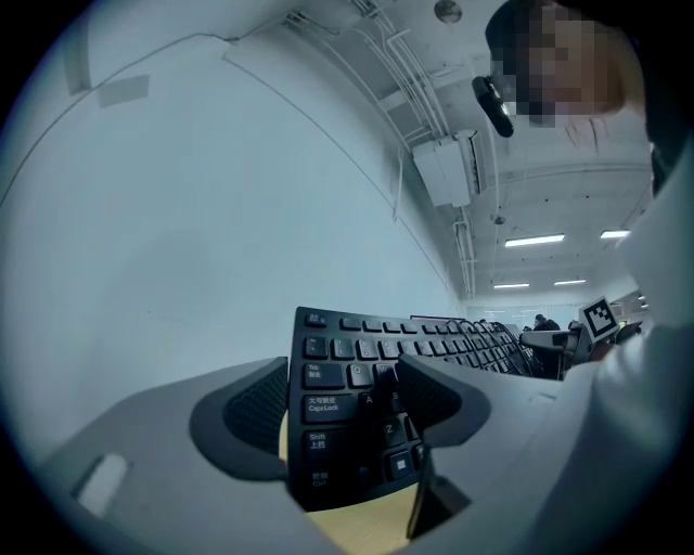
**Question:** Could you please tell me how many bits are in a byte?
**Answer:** Eight bits

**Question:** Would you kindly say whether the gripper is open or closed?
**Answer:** The gripper is open, with its jaws apart.

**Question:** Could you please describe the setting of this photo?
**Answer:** A large indoor room with pale walls

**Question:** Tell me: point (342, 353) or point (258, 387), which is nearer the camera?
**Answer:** Checking point (342, 353) against point (258, 387), the one with less depth is point (258, 387).

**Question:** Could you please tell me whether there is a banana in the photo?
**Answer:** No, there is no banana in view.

